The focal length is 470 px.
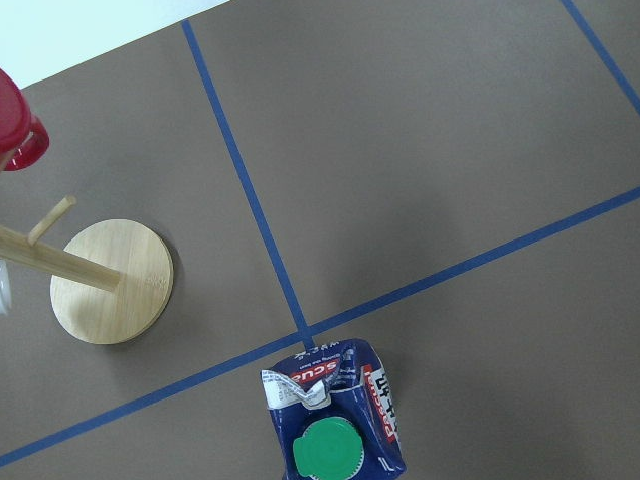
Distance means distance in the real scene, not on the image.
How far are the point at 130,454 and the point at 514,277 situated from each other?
39.4 centimetres

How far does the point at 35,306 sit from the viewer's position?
0.481 m

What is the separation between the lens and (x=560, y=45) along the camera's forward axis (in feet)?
1.617

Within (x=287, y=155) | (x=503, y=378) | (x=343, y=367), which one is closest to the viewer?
(x=343, y=367)

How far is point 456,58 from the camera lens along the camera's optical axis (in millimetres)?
502

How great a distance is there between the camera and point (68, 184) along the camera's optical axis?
0.513 meters

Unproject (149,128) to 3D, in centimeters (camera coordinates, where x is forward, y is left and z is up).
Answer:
(52.0, 18.9, 12.4)

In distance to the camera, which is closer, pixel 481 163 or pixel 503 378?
pixel 503 378

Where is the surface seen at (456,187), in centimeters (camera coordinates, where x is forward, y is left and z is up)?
(46.5, -13.5, 5.2)

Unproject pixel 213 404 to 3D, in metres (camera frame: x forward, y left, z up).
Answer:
(0.436, 0.099, -0.153)

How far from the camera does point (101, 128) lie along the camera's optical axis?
52.7cm

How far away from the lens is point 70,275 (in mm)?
398

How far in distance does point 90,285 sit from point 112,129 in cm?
18.9

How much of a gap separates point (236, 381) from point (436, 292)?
20.5 centimetres

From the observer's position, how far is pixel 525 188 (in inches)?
18.01

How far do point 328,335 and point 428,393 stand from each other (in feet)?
0.339

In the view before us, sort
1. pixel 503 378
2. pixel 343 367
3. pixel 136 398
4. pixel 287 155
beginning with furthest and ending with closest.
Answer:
1. pixel 287 155
2. pixel 136 398
3. pixel 503 378
4. pixel 343 367

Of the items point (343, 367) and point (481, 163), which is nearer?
point (343, 367)

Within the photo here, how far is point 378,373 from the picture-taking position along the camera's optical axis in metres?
0.308

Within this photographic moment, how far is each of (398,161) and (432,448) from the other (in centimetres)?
27.2

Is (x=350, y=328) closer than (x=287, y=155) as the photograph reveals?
Yes

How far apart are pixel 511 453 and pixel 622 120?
33.8 centimetres

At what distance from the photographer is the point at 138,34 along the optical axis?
55.6 cm
